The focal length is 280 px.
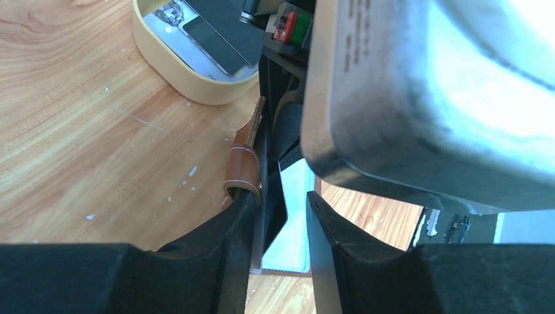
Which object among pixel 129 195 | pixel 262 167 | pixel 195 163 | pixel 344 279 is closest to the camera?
pixel 344 279

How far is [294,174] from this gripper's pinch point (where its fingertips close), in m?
0.076

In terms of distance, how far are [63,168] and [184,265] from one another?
17.8cm

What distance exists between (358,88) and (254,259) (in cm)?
13.7

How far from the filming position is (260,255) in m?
0.153

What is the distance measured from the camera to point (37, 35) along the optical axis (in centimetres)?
18.9

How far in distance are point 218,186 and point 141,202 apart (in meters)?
0.055

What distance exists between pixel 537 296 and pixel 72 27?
270 mm

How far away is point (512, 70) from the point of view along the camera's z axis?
0.091ft

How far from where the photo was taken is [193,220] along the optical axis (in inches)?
8.02

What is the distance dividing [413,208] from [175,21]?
29.6 cm

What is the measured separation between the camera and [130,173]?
193 mm

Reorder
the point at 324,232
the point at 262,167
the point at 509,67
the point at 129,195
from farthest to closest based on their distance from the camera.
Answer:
1. the point at 129,195
2. the point at 262,167
3. the point at 324,232
4. the point at 509,67

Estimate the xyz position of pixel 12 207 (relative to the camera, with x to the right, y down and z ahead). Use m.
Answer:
(-0.155, 0.027, 0.160)

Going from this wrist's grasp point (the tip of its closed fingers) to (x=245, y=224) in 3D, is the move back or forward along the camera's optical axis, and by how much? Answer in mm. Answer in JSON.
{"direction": "back", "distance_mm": 30}

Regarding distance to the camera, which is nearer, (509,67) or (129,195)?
(509,67)

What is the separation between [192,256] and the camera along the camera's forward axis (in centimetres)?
6.3

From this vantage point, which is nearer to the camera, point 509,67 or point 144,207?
point 509,67

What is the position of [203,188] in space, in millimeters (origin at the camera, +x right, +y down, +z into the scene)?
(-59, 22, 213)

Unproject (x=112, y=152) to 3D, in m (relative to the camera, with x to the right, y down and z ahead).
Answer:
(-0.116, -0.005, 0.191)

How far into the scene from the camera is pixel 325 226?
96 millimetres

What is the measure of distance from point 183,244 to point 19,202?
5.93 inches

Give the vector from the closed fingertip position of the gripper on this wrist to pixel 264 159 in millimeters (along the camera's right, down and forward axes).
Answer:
(-10, -19, 15)

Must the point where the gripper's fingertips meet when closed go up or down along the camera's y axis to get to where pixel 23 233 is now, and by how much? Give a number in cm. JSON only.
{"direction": "down", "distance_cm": 2.3}

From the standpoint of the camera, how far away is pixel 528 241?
403mm

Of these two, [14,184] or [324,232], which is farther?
[14,184]

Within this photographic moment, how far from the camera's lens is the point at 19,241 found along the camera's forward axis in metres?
0.157
